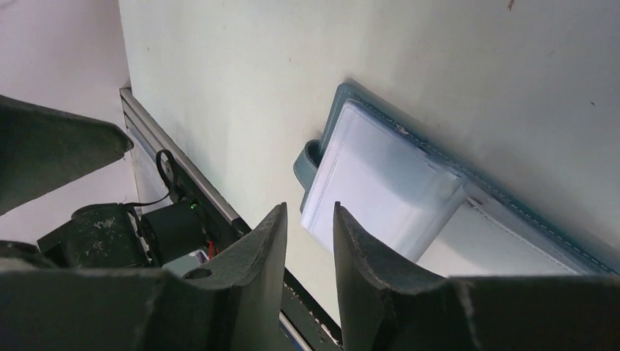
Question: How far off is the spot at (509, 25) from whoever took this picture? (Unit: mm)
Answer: 112 millimetres.

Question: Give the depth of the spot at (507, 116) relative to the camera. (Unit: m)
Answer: 0.121 metres.

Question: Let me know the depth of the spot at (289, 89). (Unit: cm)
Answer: 21.2 centimetres.

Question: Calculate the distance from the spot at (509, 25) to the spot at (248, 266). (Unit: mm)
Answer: 120 millimetres.

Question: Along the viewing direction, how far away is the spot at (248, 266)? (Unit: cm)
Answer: 7.8 centimetres.

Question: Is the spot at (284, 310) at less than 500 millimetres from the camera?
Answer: Yep.

